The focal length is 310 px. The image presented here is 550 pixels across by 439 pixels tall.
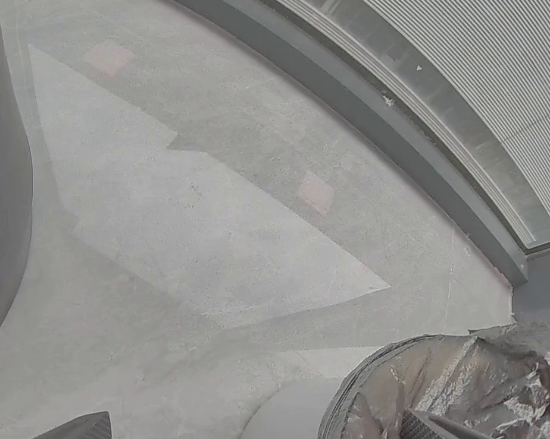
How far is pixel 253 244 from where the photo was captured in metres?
0.328

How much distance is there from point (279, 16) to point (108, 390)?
0.560 metres

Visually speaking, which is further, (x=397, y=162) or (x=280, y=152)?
(x=397, y=162)

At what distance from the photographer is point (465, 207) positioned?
54.1cm

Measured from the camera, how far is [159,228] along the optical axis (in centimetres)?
28.4

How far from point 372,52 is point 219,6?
0.252 meters

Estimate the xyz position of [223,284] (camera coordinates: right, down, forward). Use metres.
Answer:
(-0.050, 0.063, 0.293)

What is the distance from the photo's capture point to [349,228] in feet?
1.350

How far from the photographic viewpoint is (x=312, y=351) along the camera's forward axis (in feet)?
1.022

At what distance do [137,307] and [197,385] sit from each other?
0.088 metres

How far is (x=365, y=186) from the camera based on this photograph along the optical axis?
466 millimetres

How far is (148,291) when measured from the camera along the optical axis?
255 mm

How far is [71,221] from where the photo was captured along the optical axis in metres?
0.244

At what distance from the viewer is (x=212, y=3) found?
0.426 metres

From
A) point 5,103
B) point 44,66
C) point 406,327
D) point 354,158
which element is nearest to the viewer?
point 5,103

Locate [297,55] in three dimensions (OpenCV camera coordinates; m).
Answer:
(0.037, -0.253, 0.456)

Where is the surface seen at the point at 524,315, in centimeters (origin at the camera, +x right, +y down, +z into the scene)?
(57.6, 19.8, 57.8)

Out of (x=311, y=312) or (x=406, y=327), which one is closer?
(x=311, y=312)

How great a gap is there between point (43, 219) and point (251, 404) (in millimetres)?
257

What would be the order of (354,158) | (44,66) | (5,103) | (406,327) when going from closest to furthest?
(5,103) → (44,66) → (406,327) → (354,158)

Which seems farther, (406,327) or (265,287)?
(406,327)

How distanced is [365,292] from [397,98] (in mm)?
356

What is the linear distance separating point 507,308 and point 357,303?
48.5 centimetres
